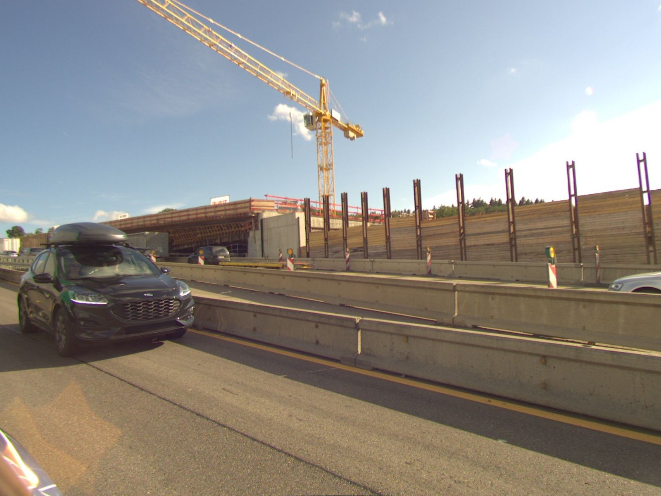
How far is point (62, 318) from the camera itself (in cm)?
620

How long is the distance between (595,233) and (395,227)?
1203 cm

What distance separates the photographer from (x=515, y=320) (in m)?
7.04

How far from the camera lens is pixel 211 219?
4351 centimetres

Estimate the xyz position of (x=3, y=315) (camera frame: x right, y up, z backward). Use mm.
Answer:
(-8166, -1639, -10525)

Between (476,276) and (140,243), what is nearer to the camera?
(476,276)

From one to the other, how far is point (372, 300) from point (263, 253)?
30.4 m

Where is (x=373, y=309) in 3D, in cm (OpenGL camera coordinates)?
(102, -142, -970)

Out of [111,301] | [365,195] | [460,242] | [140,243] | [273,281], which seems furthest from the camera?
[140,243]

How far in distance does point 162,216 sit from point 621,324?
2023 inches

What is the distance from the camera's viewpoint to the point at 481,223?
2466 centimetres

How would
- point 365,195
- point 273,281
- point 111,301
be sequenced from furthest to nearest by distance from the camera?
point 365,195, point 273,281, point 111,301

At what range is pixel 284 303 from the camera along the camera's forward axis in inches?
469

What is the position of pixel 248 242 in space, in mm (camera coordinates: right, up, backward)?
(-8063, 557, -40723)

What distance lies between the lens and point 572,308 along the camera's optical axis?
6.34m

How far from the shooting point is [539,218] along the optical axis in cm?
2248

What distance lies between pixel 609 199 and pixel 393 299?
1710cm

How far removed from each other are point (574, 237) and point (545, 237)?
1412 mm

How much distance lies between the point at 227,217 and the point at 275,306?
3186 cm

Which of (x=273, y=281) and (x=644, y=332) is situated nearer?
(x=644, y=332)

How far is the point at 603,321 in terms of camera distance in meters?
6.00

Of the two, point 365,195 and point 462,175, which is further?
point 365,195

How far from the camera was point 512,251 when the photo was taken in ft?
76.7
